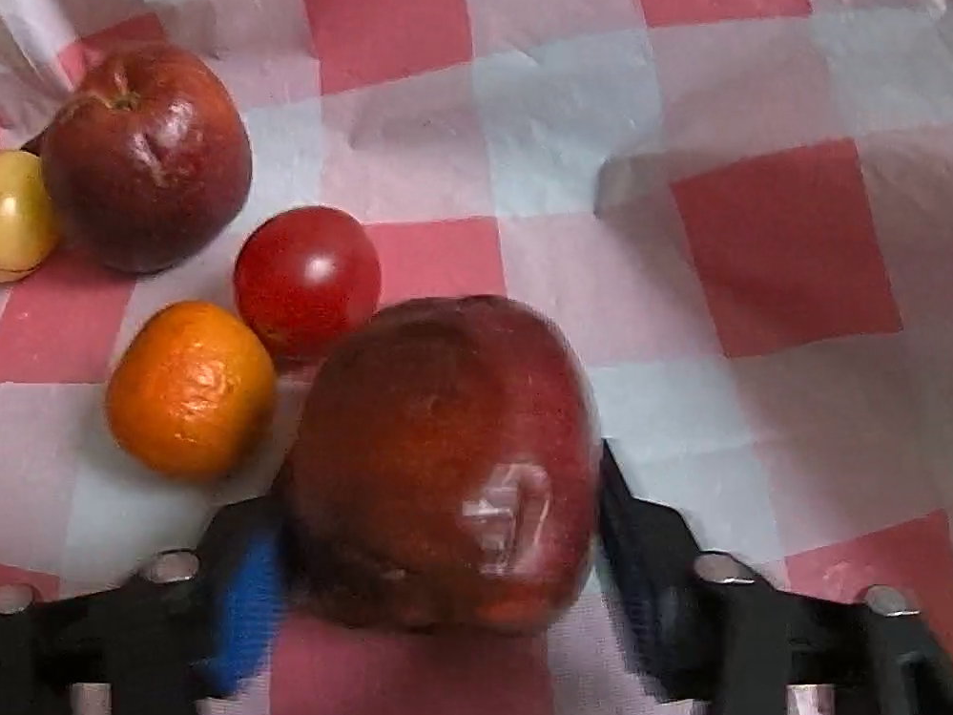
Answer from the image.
width (the big red apple) ... 5 cm
the big red apple vs the orange nearer ... The big red apple
